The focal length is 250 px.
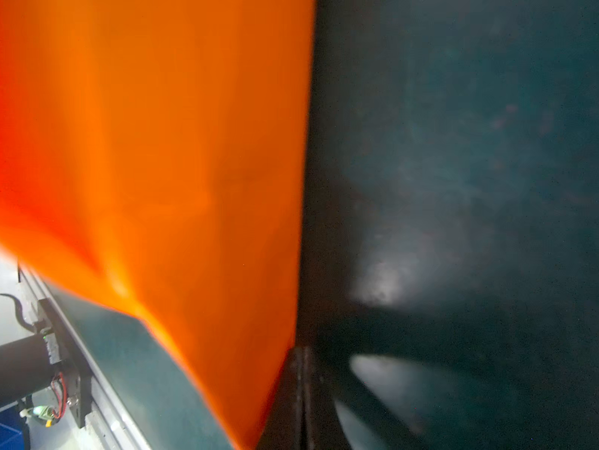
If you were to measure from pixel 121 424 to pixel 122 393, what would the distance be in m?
0.030

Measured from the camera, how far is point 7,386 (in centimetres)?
26.2

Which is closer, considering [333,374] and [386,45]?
[386,45]

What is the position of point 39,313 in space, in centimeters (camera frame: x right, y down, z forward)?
(-35.4, 11.2, 33.3)

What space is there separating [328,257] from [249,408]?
0.052m

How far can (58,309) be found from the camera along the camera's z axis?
1.064ft

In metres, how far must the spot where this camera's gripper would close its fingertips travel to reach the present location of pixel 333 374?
0.015

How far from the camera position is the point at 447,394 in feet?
0.249

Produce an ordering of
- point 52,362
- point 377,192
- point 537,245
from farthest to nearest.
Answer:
point 52,362 > point 377,192 > point 537,245

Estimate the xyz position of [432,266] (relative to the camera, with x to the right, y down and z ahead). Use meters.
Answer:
(0.039, 0.011, 0.075)

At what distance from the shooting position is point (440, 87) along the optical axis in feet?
0.231

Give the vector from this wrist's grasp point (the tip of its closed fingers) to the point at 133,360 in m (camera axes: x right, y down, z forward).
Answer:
(-0.132, 0.052, 0.105)

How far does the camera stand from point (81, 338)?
0.919ft

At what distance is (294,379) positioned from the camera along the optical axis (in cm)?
7.9

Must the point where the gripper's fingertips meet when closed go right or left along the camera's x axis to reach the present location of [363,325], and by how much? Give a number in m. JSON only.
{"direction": "right", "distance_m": 0.024}

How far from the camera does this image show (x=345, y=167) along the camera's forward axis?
88mm

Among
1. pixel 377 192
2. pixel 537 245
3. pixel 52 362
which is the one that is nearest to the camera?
pixel 537 245

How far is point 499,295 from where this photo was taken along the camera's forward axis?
0.221ft

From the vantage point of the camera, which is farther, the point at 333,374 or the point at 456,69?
the point at 333,374

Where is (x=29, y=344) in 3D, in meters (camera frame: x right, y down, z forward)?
(-0.313, 0.129, 0.284)

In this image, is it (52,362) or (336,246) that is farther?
(52,362)

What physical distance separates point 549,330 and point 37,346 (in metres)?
0.443

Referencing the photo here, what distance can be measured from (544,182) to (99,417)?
1.269 ft

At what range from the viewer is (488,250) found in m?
0.068

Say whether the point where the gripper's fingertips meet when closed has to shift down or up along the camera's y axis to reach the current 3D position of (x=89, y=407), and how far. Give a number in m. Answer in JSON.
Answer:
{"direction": "down", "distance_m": 0.135}
